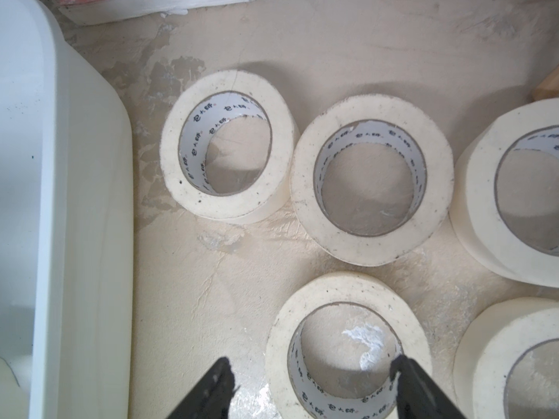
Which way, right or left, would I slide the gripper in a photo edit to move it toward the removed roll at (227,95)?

left

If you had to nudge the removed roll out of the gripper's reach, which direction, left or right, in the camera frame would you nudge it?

left

